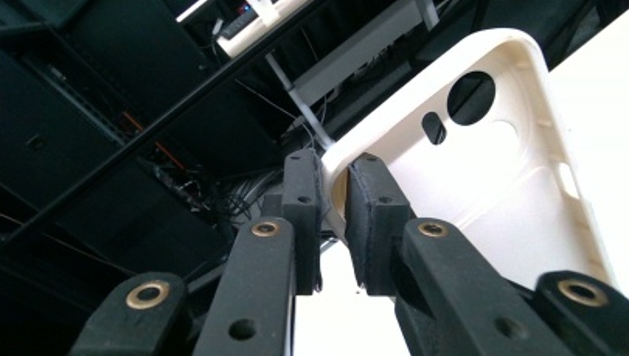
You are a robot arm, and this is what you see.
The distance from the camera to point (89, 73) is 138 cm.
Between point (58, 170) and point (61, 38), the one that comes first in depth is point (58, 170).
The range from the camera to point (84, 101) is 144 cm.
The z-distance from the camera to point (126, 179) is 118 cm.
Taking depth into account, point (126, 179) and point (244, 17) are 71 cm apart.
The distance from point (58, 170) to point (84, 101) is 53 cm.
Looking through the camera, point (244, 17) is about 121 cm away.
